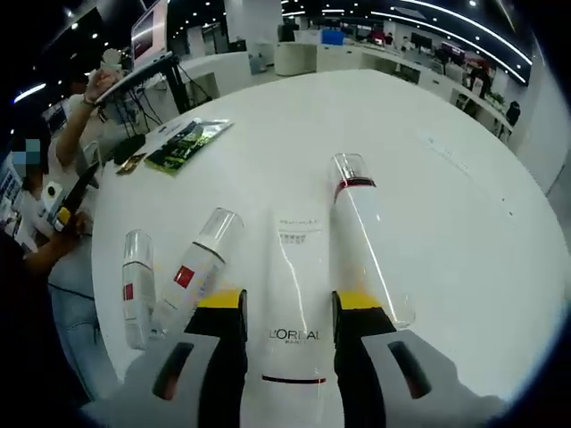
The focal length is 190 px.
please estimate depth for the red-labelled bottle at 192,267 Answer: Approx. 5 inches
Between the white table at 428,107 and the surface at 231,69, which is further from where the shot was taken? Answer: The surface at 231,69
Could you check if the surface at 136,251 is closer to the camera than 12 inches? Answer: Yes
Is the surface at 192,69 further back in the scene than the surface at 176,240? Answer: Yes
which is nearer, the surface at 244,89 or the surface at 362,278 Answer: The surface at 362,278
